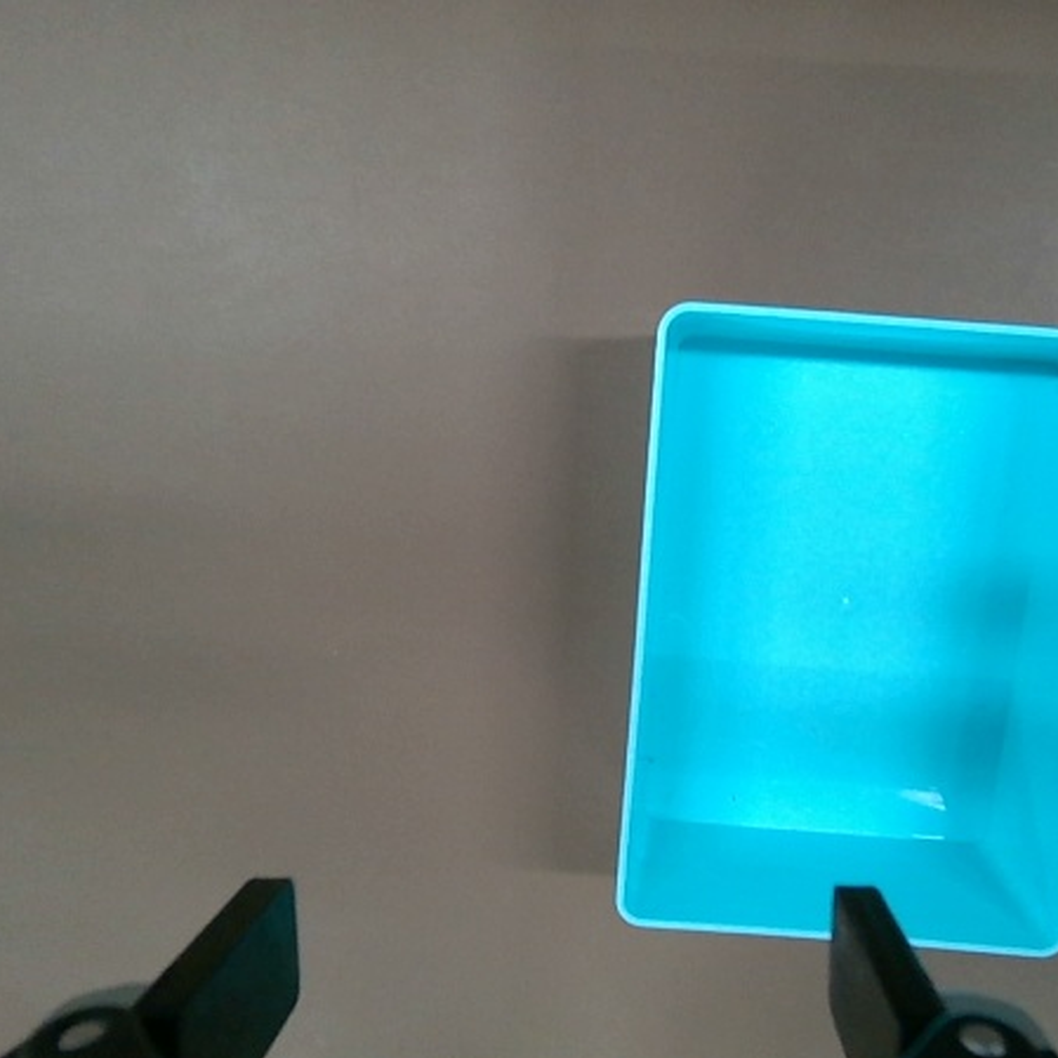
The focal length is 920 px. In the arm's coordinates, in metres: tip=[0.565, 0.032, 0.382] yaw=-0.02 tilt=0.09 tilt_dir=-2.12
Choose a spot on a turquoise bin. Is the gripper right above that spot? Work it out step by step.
Turquoise bin: pixel (901, 507)
Going straight down, the gripper lands at: (637, 545)
Error right in the picture ≈ 0.154 m
Error up in the picture ≈ 0.021 m
Picture right, in the arm's axes = (cos(yaw), sin(yaw)) = (cos(-0.02), sin(-0.02)) = (1.000, -0.020)
Picture up, in the arm's axes = (-sin(yaw), cos(yaw)) = (0.020, 1.000)
Move = error right × picture right + error up × picture up = 0.154 × (1.000, -0.020) + 0.021 × (0.020, 1.000) = (0.154, 0.018) m
Goal = tip + move = (0.565, 0.032) + (0.154, 0.018) = (0.719, 0.050) m
Length of the move = √(0.154² + 0.018²) = 0.155 m
Lined up (within 0.02 m)? 0.155 ≥ 0.02, so no
